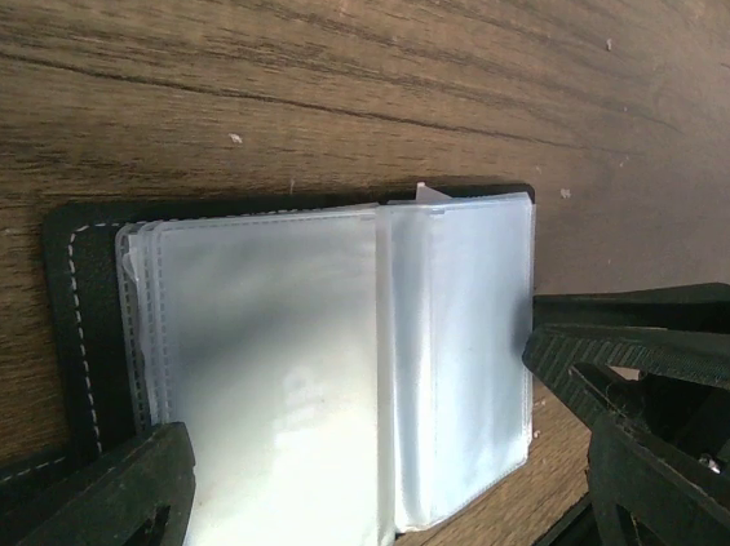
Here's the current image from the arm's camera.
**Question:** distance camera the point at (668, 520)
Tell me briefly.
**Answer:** In this image, the depth of the point at (668, 520) is roughly 6.7 cm.

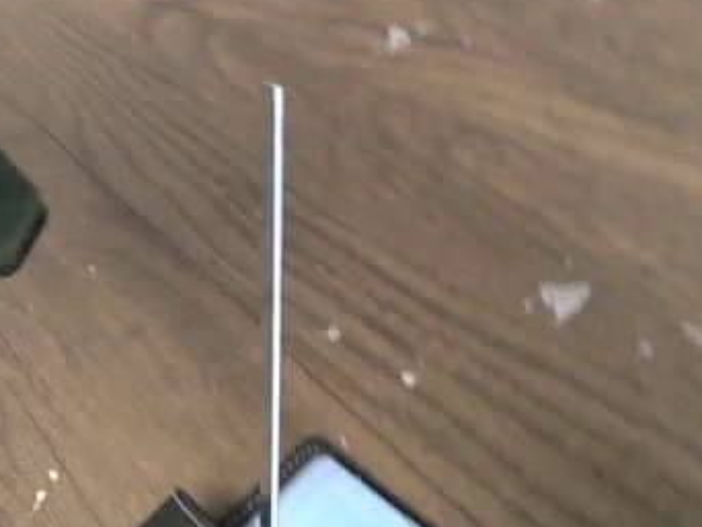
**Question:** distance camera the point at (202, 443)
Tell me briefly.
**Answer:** In this image, the depth of the point at (202, 443) is roughly 26.4 cm.

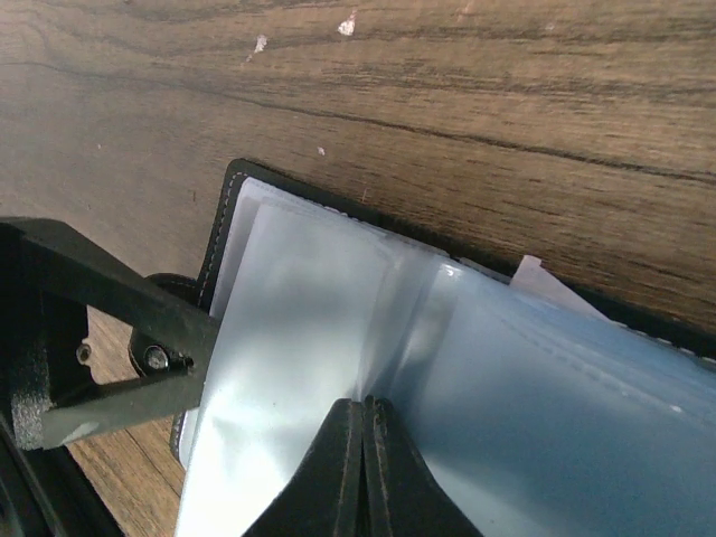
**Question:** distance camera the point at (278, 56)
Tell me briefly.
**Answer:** In this image, the depth of the point at (278, 56) is roughly 12.2 cm.

